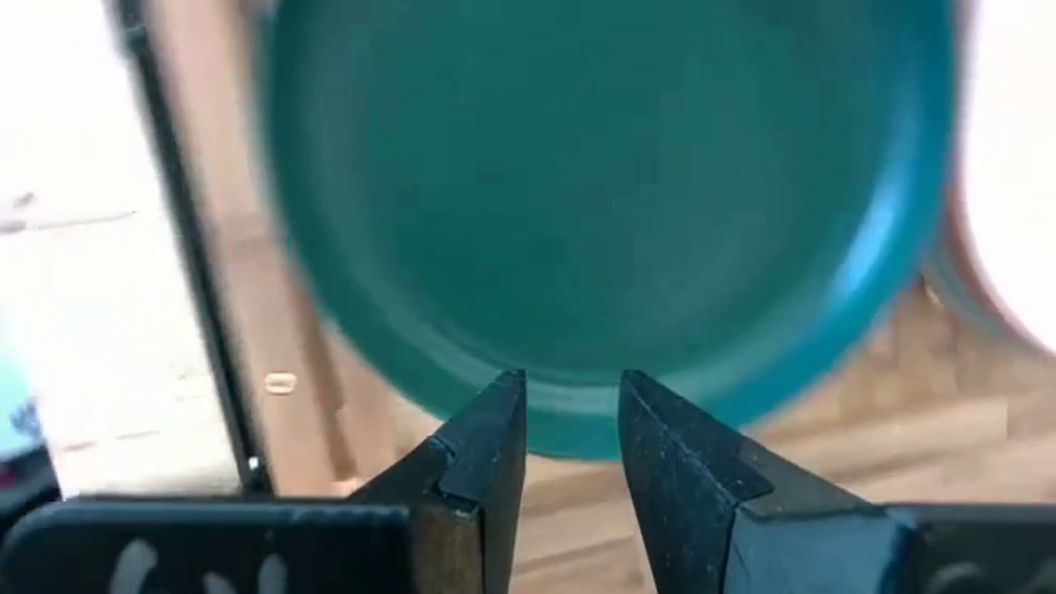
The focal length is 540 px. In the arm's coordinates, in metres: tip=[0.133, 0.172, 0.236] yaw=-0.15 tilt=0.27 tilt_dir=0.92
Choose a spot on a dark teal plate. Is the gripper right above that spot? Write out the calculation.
Dark teal plate: at (596, 197)
Where the gripper would land: (534, 335)
Error right in the picture ≈ 0.021 m
Error up in the picture ≈ 0.047 m
Picture right, in the arm's axes = (cos(yaw), sin(yaw)) = (cos(-0.15), sin(-0.15)) = (0.989, -0.149)
Picture up, in the arm's axes = (-sin(yaw), cos(yaw)) = (0.149, 0.989)
Move = error right * picture right + error up * picture up = 0.021 * (0.989, -0.149) + 0.047 * (0.149, 0.989) = (0.028, 0.043) m
New position = tip + move = (0.133, 0.172) + (0.028, 0.043) = (0.161, 0.215) m
Distance to move = sqrt(0.028^2 + 0.043^2) = 0.051 m
Lined up (within 0.02 m)? 0.051 >= 0.02, so no
